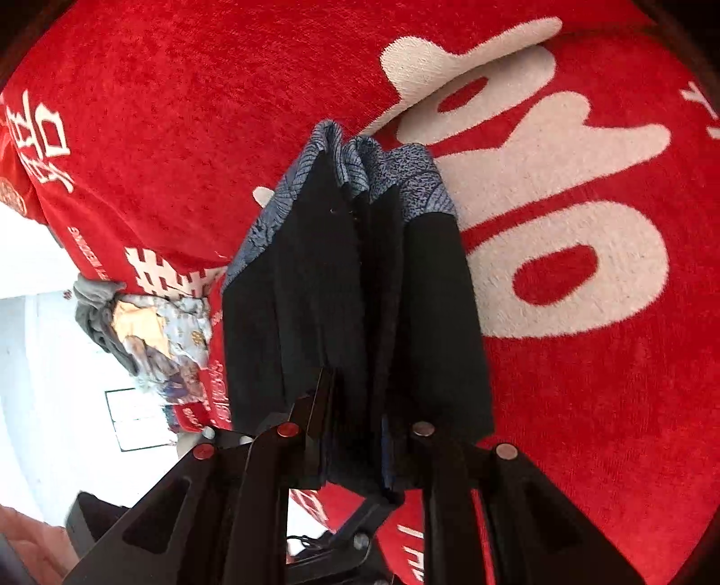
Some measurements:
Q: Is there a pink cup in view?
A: No, there isn't.
Q: Can you see whether the surface at x=145, y=172 or the spot @ x=585, y=360 is farther from the camera?
A: The surface at x=145, y=172.
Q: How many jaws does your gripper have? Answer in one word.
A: Two
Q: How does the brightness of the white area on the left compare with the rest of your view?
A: Much brighter, looking washed out.
